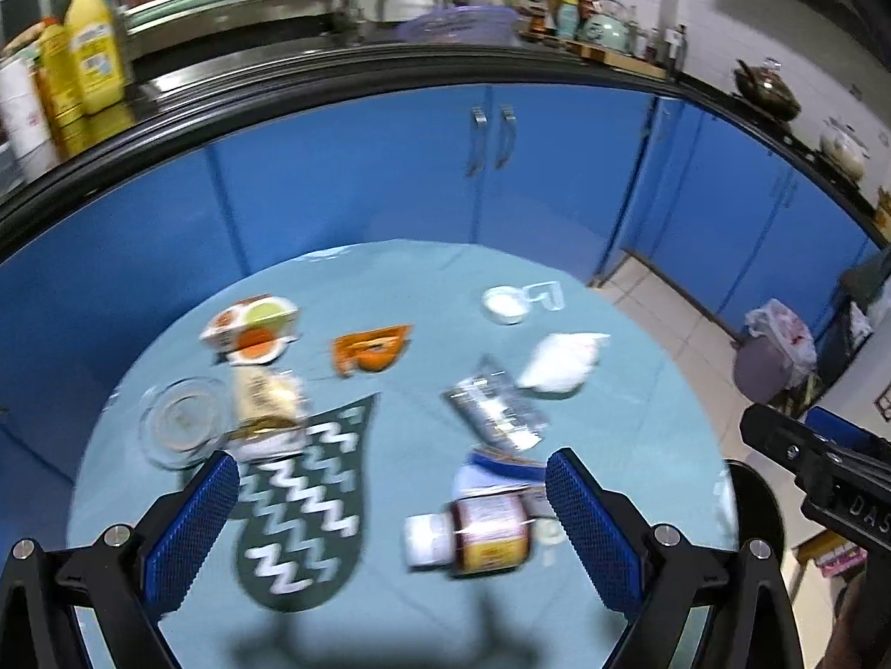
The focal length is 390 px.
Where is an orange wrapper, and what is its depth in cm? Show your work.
Location: (371, 354)
Endpoints: (333, 358), (406, 345)
Span in pixels = sqrt((406 - 333)**2 + (358 - 345)**2) = 74 px
Real span ~ 6.0 cm
Distance = focal length * real span / span in pixels = 390 * 6.0 / 74 = 31.6 cm
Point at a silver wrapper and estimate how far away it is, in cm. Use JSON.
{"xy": [496, 414], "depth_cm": 27.2}
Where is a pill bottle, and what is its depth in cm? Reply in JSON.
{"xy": [474, 536], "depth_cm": 18.1}
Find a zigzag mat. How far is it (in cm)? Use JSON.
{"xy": [305, 508], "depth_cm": 23.4}
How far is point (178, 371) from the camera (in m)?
0.308
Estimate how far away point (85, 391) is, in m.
0.336
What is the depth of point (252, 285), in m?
0.383
